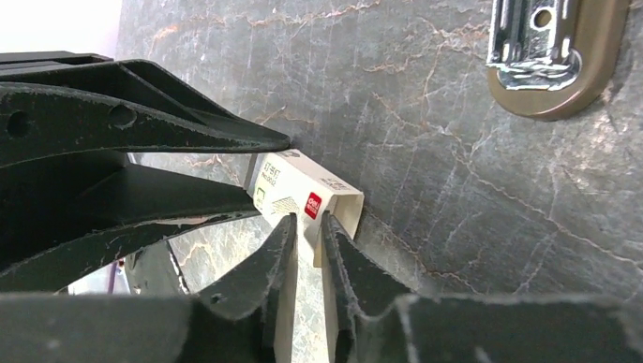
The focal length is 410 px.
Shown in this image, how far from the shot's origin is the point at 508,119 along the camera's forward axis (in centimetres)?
11.2

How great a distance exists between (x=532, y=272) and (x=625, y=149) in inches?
1.44

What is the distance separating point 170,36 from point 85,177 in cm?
24.2

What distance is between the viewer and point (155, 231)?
164mm

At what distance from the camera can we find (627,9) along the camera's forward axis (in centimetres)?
8.9

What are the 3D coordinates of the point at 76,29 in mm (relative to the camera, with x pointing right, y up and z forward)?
(-388, 241, 625)

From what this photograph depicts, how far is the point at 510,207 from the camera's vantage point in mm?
111

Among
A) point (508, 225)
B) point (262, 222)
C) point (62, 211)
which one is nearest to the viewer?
point (508, 225)

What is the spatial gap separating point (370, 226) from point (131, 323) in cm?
12.5

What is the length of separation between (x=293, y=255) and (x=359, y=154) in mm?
57

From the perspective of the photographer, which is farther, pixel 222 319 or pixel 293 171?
pixel 293 171

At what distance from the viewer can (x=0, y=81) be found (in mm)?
110

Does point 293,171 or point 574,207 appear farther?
point 293,171

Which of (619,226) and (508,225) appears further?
(508,225)

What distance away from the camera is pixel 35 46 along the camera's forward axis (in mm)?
609

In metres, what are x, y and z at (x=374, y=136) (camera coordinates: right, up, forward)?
(0.020, 0.017, 0.153)

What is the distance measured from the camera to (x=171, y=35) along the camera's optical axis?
365 mm

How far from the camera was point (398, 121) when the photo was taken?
144mm

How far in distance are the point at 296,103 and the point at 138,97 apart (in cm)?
7.1

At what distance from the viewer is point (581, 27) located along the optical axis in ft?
0.294

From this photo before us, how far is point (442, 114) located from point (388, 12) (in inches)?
1.89

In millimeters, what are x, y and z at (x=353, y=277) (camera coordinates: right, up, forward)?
(7, -21, 88)

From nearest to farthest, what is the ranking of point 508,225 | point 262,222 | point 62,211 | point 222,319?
point 222,319
point 508,225
point 62,211
point 262,222
